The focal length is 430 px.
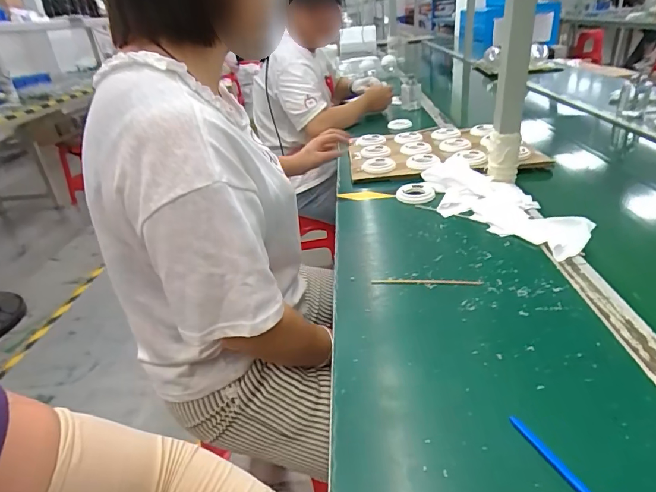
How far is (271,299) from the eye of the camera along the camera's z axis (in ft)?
1.710

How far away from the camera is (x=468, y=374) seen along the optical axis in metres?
0.436

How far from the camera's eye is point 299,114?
1424mm

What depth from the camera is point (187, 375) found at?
64.4 centimetres

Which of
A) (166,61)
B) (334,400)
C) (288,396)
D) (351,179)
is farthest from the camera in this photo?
(351,179)

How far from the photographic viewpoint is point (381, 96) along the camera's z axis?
154.6cm

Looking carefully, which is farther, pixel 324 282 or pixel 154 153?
pixel 324 282

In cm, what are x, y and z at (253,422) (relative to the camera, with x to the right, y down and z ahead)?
(-11.7, 27.6, 67.2)

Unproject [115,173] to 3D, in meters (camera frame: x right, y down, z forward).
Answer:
(-0.228, -0.078, 0.460)

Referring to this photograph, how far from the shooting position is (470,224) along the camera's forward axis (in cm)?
73.8

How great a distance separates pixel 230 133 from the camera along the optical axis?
0.496 m

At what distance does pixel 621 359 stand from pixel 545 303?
0.348ft

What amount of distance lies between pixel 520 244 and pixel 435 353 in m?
0.295

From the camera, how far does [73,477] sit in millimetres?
246

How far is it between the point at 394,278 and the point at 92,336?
1789 mm

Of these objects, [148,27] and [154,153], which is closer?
[154,153]

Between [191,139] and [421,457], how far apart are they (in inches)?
14.67

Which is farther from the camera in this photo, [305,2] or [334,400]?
[305,2]

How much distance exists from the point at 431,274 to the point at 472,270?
59 mm

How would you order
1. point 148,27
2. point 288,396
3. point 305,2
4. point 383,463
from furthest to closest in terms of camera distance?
point 305,2
point 288,396
point 148,27
point 383,463

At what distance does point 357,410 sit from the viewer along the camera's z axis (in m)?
0.407

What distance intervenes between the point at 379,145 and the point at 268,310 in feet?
2.439

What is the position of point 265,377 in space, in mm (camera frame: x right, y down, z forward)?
(-97, 202, 662)
